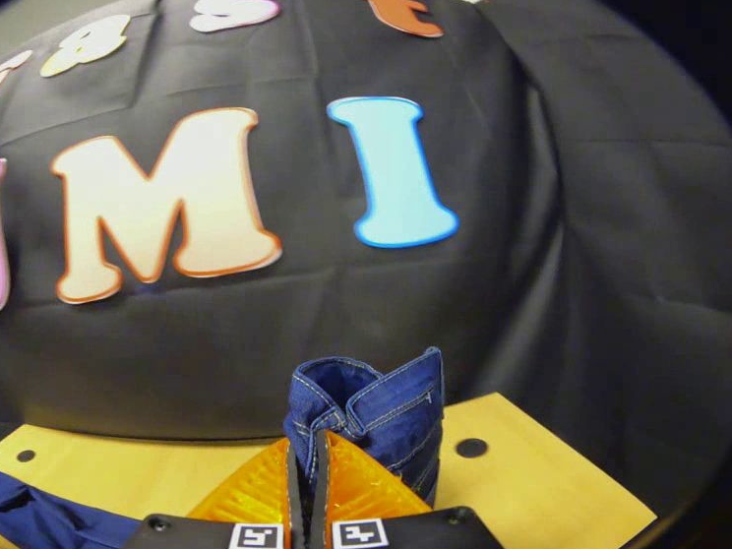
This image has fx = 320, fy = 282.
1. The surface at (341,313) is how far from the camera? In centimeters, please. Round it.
Approx. 67 centimeters.
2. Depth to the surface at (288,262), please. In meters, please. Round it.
Approx. 0.62 meters.
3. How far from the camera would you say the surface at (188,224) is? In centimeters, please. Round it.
Approx. 53 centimeters.
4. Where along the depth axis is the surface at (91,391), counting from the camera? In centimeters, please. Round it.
Approx. 48 centimeters.
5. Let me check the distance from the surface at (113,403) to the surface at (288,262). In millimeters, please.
Approx. 592 millimeters.
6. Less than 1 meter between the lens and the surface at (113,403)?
Yep.
